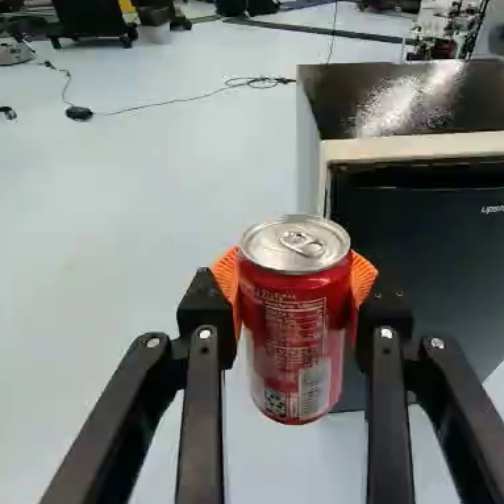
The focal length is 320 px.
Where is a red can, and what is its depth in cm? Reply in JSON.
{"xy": [296, 329], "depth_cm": 14.6}
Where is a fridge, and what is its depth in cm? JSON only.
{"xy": [483, 258], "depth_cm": 47.7}
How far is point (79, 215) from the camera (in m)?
1.45
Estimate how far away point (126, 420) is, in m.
0.10
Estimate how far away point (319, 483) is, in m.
0.74
